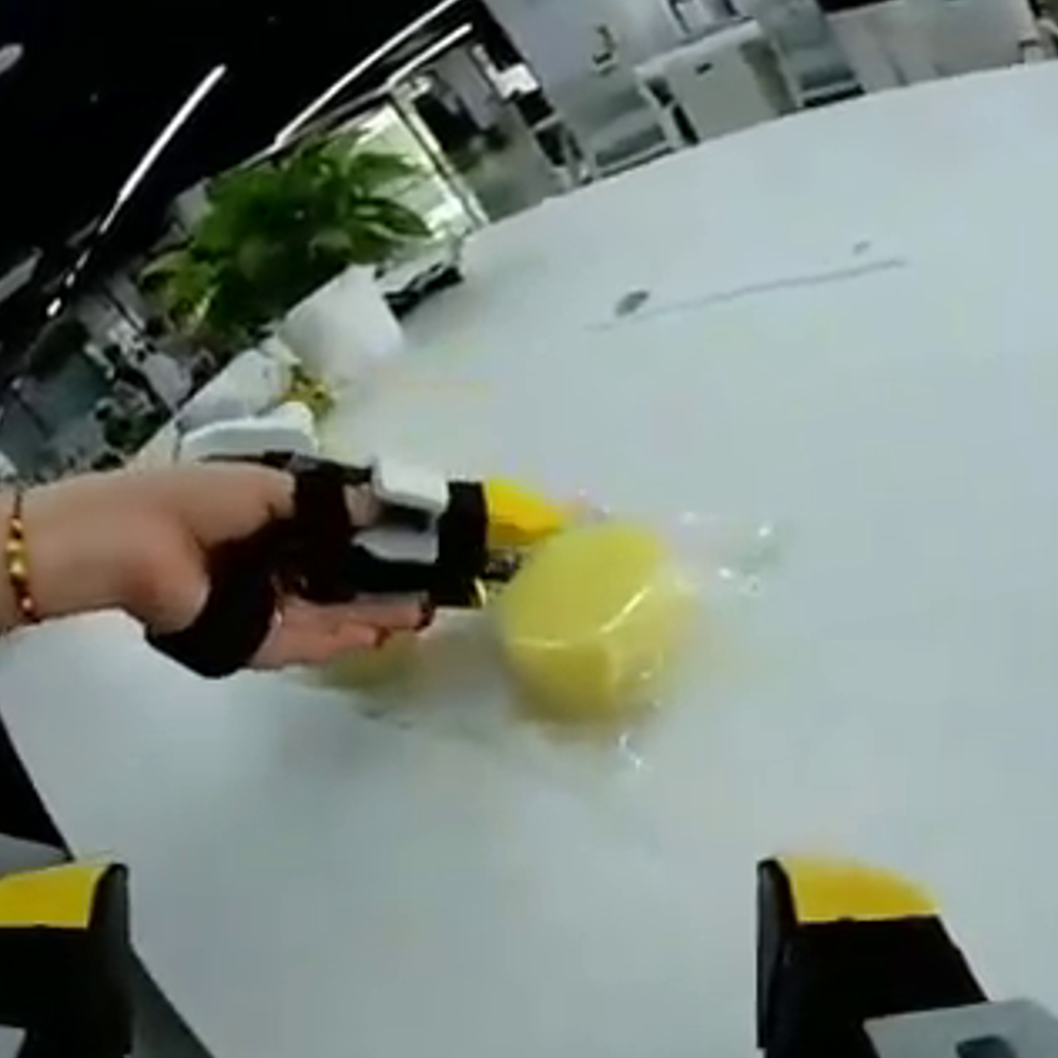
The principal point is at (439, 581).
xyz of the potted plant relative to the camera, in millimetres, axes x right, y down, z forward.
=> [-185, -399, 788]
